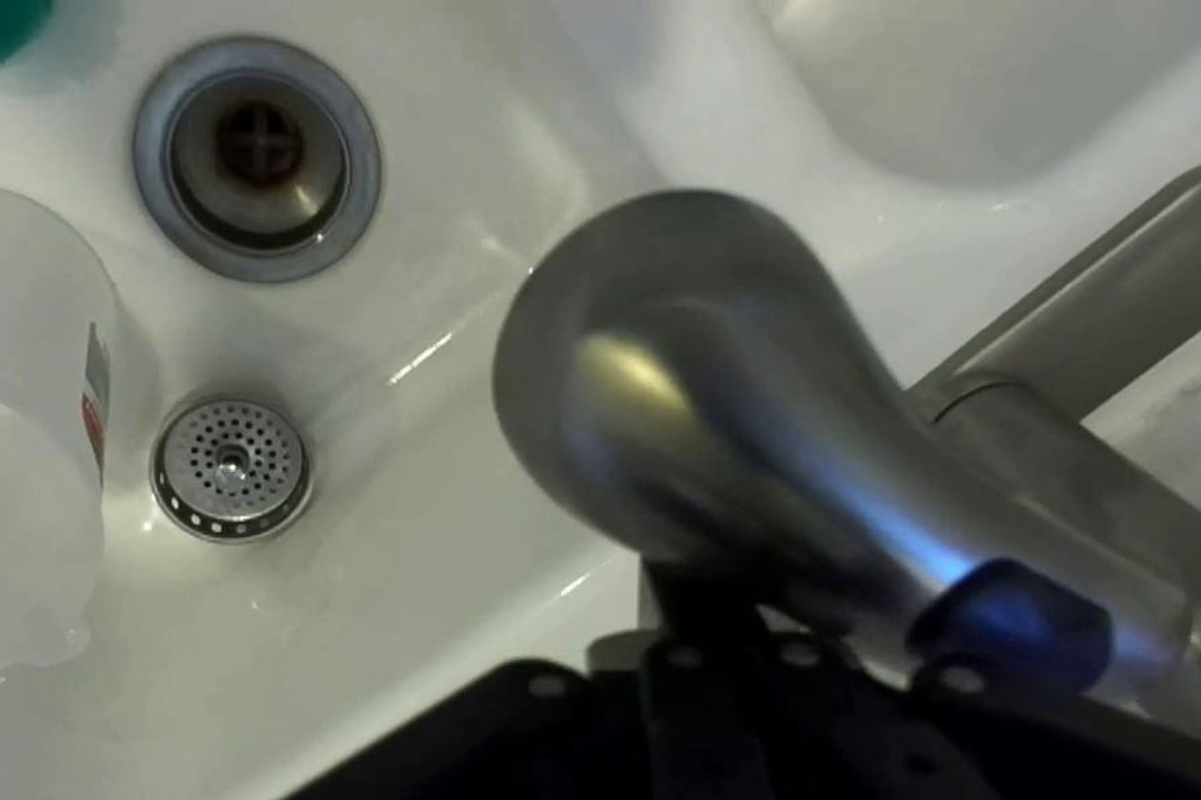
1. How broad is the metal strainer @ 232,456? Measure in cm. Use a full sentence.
The span of the metal strainer @ 232,456 from edge to edge is 8.0 centimeters.
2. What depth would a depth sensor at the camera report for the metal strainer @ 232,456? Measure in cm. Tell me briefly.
The metal strainer @ 232,456 sits 52.8 centimeters from the camera.
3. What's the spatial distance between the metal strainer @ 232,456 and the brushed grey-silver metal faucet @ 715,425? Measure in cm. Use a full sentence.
The real-world distance between the metal strainer @ 232,456 and the brushed grey-silver metal faucet @ 715,425 is approximately 42.6 centimeters.
